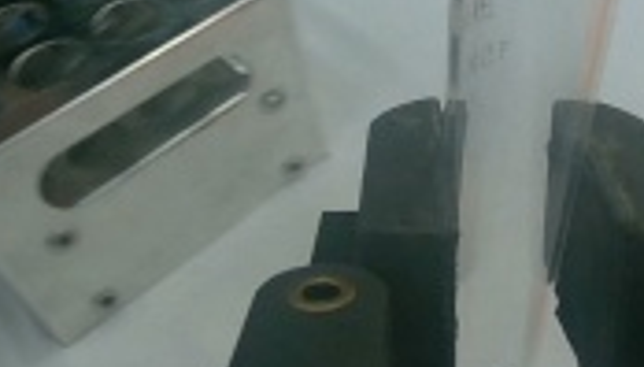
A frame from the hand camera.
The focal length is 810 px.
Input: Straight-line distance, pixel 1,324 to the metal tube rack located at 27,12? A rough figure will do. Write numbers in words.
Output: nine centimetres
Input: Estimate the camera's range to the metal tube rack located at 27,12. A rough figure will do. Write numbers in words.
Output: twenty-three centimetres
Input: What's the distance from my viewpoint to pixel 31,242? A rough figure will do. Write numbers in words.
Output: twenty-two centimetres
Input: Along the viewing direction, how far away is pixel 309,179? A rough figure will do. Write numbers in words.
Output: twenty-seven centimetres
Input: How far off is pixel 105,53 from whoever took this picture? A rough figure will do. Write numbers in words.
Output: twenty-two centimetres
